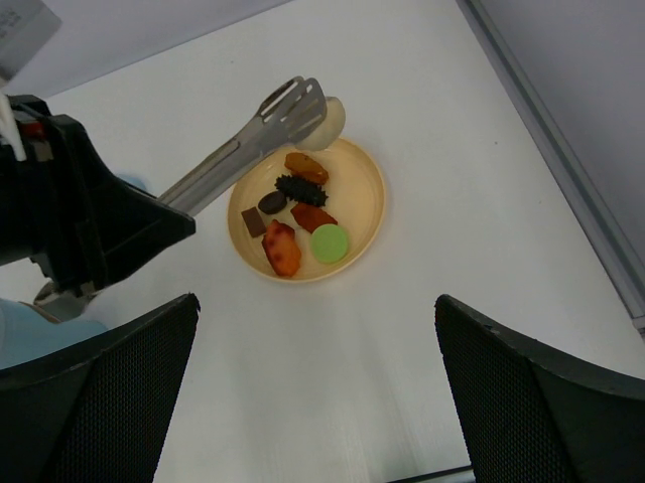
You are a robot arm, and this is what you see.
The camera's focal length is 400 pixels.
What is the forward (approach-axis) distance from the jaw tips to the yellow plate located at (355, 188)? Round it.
Around 29 centimetres.

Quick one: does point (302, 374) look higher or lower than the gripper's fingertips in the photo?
Lower.

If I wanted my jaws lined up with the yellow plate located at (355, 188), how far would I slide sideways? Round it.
4 centimetres to the right.

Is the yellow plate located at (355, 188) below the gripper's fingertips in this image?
No.

